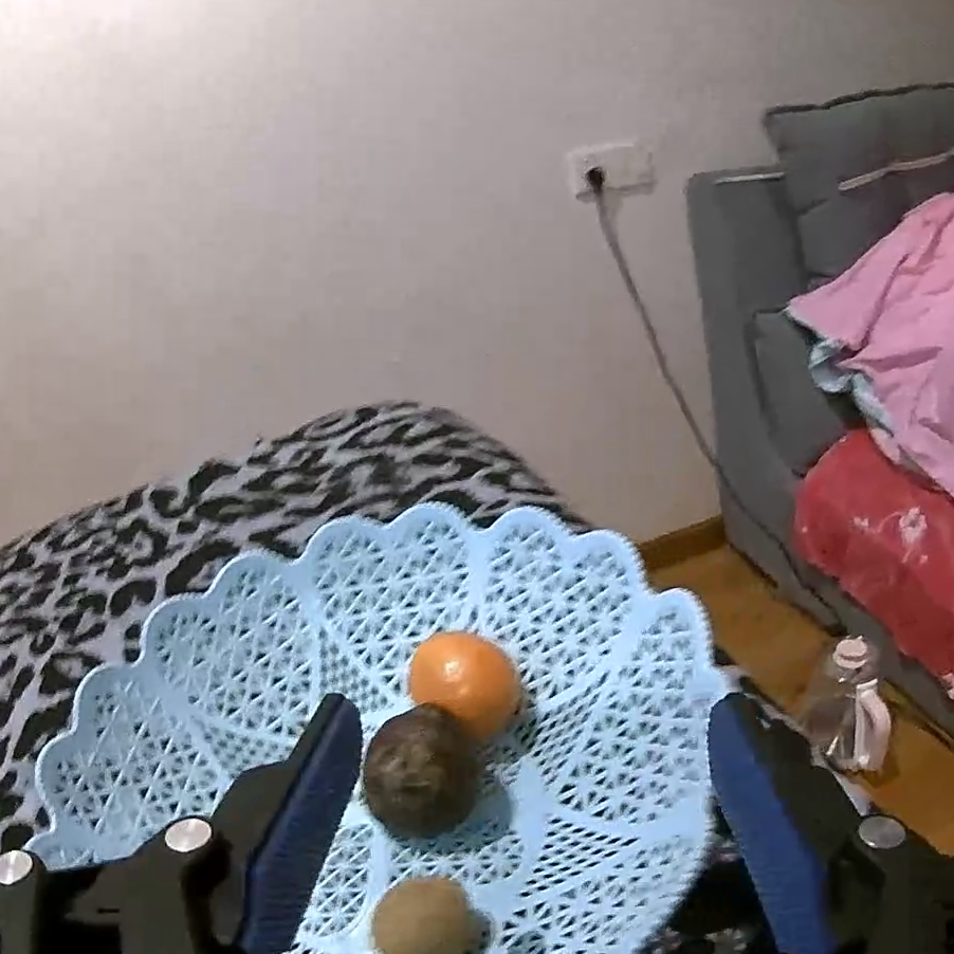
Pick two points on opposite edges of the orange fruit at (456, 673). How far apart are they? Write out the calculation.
Actual size ≈ 4.0 cm
Opposite edges: (416, 650), (517, 710)
Size in the image = √((517 - 416)² + (710 - 650)²) = 117 px
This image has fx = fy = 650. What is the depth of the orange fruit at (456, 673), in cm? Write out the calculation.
Depth = focal length · actual size / size in the image = 650 · 4.0 / 117 = 22.2 cm
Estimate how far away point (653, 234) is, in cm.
120.3
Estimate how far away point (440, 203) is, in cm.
106.8
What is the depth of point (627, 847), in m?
0.154
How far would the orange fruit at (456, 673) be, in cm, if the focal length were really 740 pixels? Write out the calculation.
Depth = focal length · actual size / size in the image = 740 · 4.0 / 117 = 25.3 cm
